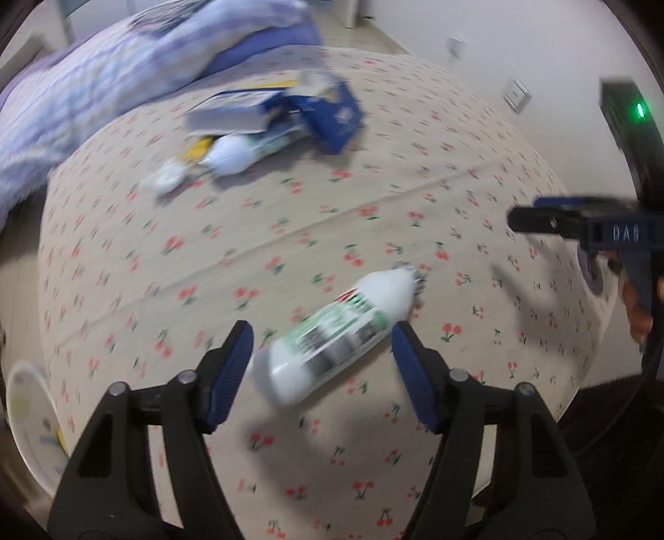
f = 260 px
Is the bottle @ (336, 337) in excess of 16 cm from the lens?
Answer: Nope.
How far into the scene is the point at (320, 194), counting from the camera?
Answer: 20.5 cm.
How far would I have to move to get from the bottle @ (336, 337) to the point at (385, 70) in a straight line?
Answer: 40.4 cm.
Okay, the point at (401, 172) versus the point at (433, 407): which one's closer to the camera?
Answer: The point at (433, 407).
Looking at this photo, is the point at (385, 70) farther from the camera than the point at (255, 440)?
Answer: Yep.
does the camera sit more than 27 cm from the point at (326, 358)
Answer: Nope.
